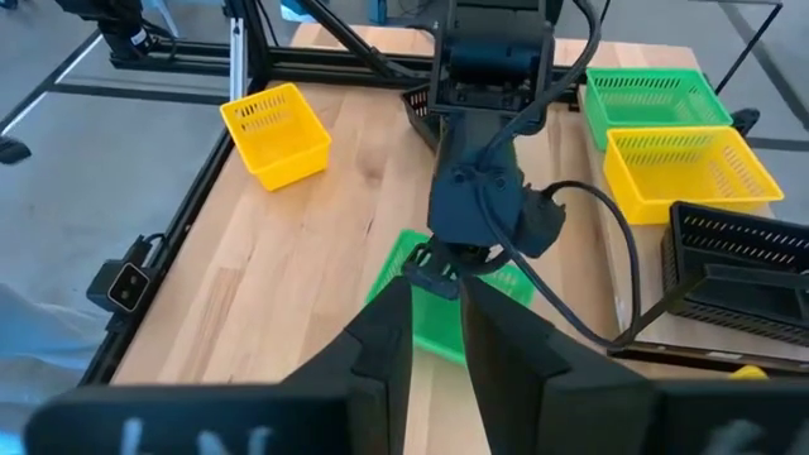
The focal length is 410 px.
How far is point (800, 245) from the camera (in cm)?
40.5
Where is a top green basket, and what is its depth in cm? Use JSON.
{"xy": [638, 96], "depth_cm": 57.0}
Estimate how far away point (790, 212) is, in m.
1.576
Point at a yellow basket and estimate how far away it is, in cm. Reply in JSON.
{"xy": [282, 139], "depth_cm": 63.6}
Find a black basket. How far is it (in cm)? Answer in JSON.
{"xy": [746, 250], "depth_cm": 42.6}
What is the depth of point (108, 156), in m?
1.875
